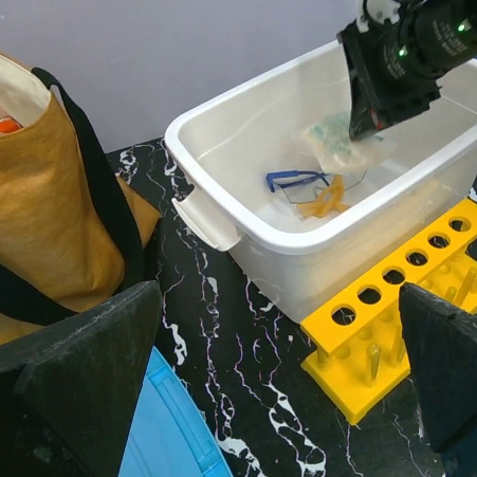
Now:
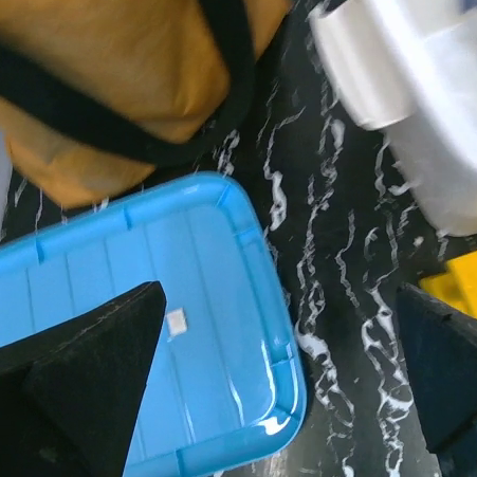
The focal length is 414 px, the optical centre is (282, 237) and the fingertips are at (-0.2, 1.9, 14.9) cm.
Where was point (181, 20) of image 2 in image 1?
[86, 223]
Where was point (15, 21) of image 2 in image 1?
out of view
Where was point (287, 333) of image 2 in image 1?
[211, 442]
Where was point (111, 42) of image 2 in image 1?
[43, 236]
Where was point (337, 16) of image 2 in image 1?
[188, 200]
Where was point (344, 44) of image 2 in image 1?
[194, 212]
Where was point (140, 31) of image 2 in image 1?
[62, 227]
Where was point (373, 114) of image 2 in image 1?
[219, 242]
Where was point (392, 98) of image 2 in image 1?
[230, 230]
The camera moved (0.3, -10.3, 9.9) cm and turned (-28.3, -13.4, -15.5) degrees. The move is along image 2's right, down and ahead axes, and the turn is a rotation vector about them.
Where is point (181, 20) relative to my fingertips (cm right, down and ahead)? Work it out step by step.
In image 1: (86, 223)
Lens distortion: small
Corrected for the turn = (86, 223) rotated by (28.3, 13.4, 15.5) degrees = (213, -39)
Parallax in y = -39 − 20 = -59 px
Pixels from centre = -39 − 237 = -276 px
Depth = (focal length × move down − pixels from centre × move ahead) / parallax = (414 × (-10.3) − (-276) × 9.9) / (-59) = (-4264.2 − (-2732.4)) / (-59) = -1531.8 / (-59) = 26.0 cm
Right of the camera = (x − centre x) × depth / focal length = (181 − 282) × 26.0 / 414 = -6.3 cm
Down from the camera = (y − centre y) × depth / focal length = (20 − 237) × 26.0 / 414 = -13.6 cm
From the fingertips = (right, down, depth) − fingertips = (-6.3, -13.6, 26.0) − (-0.2, 1.9, 14.9) = (-6.1, -15.5, 11.1) cm
Between the fingers? no
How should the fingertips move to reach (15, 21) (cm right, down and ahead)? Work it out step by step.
In image 1: out of view, so can't triangulate
Depth ≈ 19.2 cm
Right of the camera ≈ -12.6 cm
Down from the camera ≈ -10.2 cm
From the fingertips = (right, down, depth) − fingertips = (-12.6, -10.2, 19.2) − (-0.2, 1.9, 14.9) = (-12.4, -12.1, 4.3) cm
Between the fingers? no
